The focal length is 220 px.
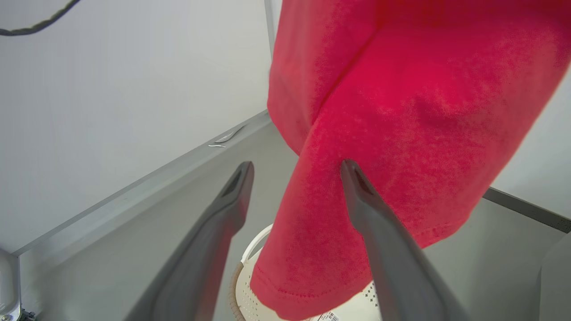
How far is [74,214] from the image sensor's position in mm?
542

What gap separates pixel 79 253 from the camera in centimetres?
54.1

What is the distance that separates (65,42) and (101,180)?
32.3 centimetres

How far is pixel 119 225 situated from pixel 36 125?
0.307 m

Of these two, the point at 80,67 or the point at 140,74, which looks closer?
the point at 80,67

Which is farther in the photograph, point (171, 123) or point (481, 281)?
point (171, 123)

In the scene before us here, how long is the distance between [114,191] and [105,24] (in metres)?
0.410

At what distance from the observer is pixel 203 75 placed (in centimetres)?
65.5

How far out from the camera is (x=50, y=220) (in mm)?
510

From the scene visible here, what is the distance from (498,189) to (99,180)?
3.401ft

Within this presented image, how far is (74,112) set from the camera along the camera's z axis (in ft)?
1.567

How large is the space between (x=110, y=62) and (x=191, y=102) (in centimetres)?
21.2

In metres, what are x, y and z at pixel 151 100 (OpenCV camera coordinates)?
(-0.357, -0.158, 0.582)

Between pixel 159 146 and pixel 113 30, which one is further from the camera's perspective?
pixel 159 146

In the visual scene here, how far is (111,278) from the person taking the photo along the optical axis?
1.594 ft

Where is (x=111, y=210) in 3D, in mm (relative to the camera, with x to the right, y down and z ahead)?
(-488, 142, 611)

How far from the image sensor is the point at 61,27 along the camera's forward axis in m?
0.417

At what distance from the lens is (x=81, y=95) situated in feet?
1.564

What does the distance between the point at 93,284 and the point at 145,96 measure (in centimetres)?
46.0

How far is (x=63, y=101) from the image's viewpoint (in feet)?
1.504

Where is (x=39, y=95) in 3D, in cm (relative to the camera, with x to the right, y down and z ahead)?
(-50.2, -13.3, 42.7)
